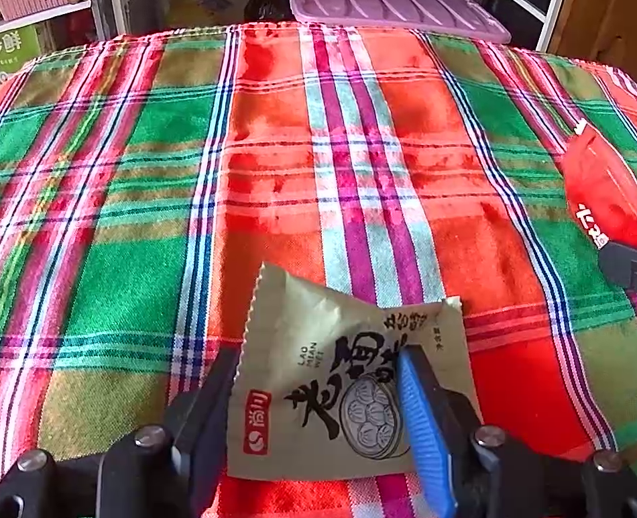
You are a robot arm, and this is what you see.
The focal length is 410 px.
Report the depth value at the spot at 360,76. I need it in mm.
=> around 225 millimetres
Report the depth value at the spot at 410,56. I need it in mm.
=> around 240 millimetres
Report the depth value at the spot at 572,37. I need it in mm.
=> around 887 millimetres
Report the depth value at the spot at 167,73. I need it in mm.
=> around 227 millimetres
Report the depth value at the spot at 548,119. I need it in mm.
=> around 226 millimetres
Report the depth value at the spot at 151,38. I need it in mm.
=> around 251 millimetres
